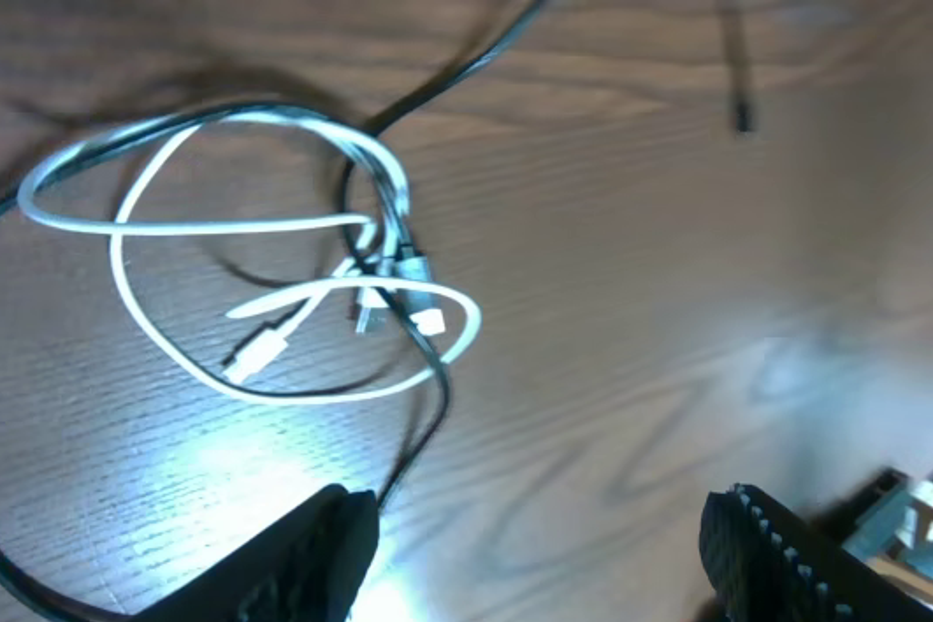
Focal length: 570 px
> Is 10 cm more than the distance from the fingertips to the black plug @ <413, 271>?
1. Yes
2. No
2
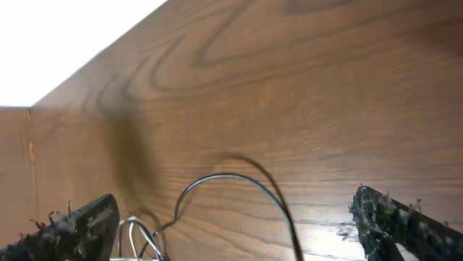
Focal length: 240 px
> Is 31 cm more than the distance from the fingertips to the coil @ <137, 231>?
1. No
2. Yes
1
